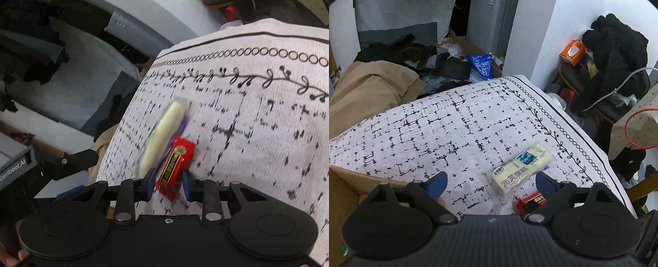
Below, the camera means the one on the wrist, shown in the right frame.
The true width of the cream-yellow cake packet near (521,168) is four centimetres.
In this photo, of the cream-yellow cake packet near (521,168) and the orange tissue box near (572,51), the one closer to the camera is the cream-yellow cake packet.
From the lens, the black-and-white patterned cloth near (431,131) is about twenty-eight centimetres away.
